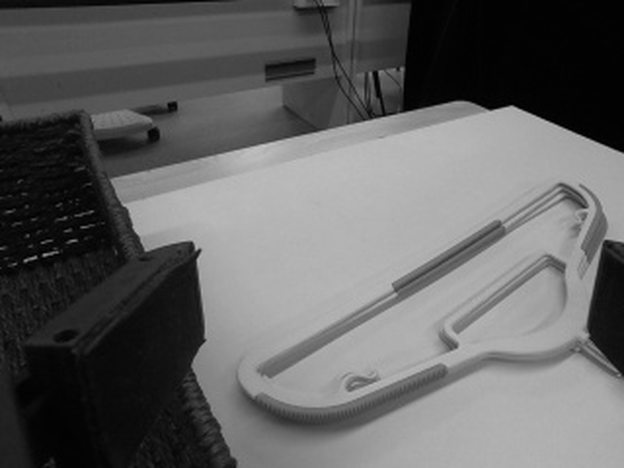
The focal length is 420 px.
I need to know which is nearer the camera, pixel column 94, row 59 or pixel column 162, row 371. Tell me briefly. Pixel column 162, row 371 is in front.
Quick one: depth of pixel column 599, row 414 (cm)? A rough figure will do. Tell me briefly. 25 cm, roughly.
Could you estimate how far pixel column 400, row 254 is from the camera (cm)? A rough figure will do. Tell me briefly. Estimated at 38 cm.
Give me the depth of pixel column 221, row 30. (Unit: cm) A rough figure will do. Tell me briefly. The depth is 140 cm.
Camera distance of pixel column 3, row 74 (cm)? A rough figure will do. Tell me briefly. 120 cm, roughly.
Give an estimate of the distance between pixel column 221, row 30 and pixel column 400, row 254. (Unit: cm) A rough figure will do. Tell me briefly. They're about 129 cm apart.
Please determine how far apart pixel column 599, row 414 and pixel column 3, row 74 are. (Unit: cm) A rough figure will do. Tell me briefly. Around 149 cm, point to point.
